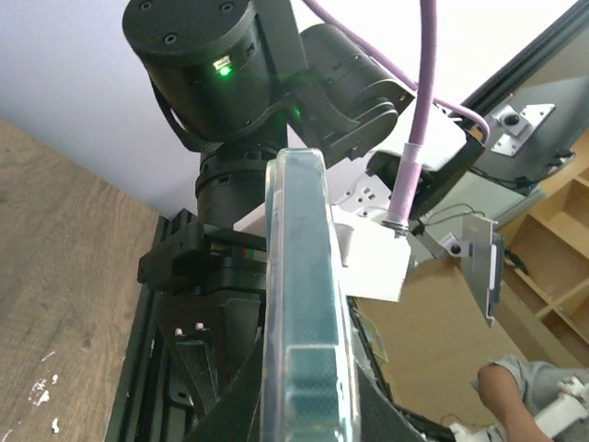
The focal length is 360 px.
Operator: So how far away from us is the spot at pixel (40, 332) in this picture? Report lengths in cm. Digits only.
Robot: 36.2
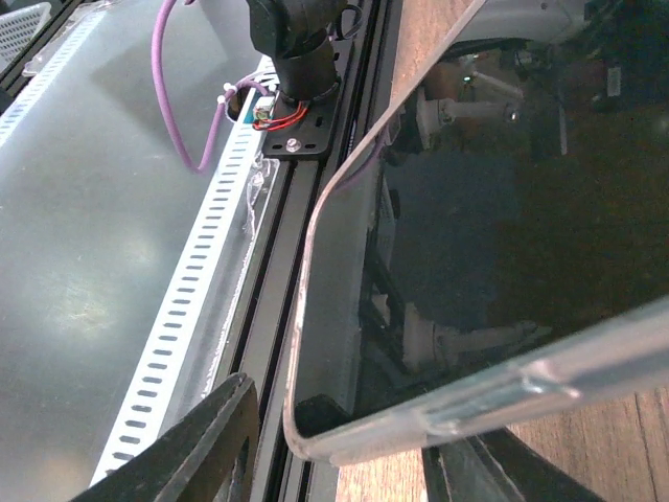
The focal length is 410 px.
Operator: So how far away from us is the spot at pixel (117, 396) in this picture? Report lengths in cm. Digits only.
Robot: 31.5
